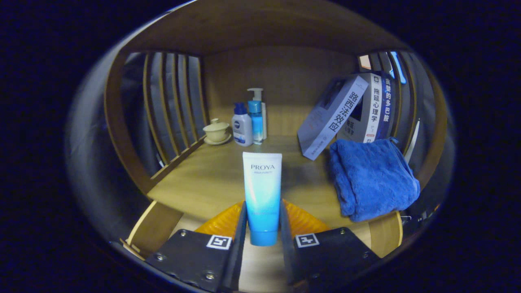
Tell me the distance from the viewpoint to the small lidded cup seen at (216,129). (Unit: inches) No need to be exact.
15 inches

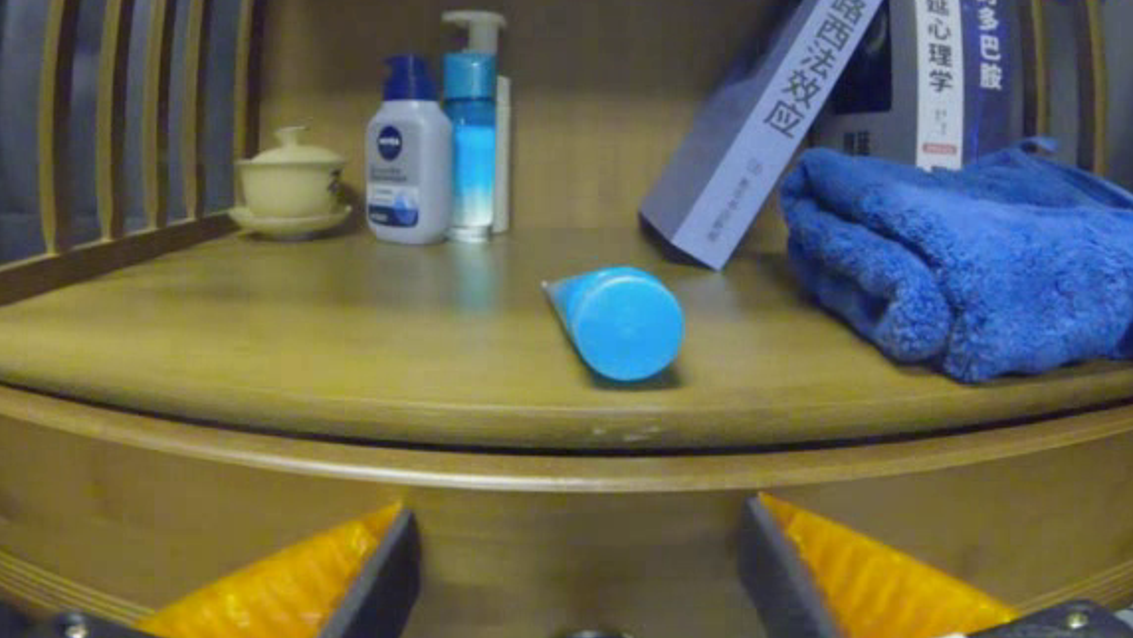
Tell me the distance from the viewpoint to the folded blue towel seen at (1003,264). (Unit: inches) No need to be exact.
7 inches

